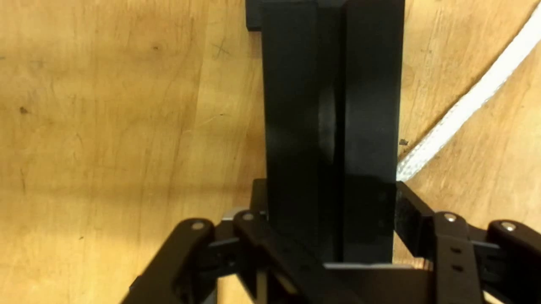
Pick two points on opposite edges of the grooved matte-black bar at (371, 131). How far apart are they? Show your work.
Actual size ≈ 2.4 cm
Endpoints: (344, 131), (397, 131)
Size in pixels = 397 - 344 = 53 px
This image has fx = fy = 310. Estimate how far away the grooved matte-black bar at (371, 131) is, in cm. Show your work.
Depth = focal length × actual size / size in pixels = 310 × 2.4 / 53 = 14.0 cm
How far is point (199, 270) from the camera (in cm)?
10.7
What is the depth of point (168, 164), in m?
0.227
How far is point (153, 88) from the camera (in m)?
0.218
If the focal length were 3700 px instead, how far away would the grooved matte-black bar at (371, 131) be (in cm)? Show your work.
Depth = focal length × actual size / size in pixels = 3700 × 2.4 / 53 = 167.5 cm
